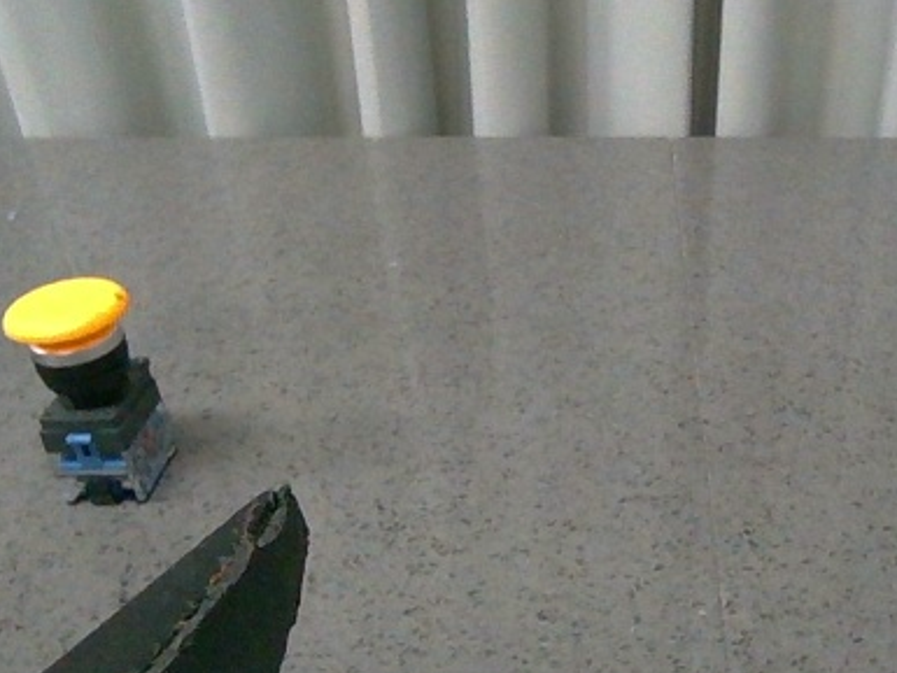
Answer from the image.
The yellow cap at 66,315: nearer than 530 mm to the end effector's fingertips? Write 1 for yes and 0 for no.
1
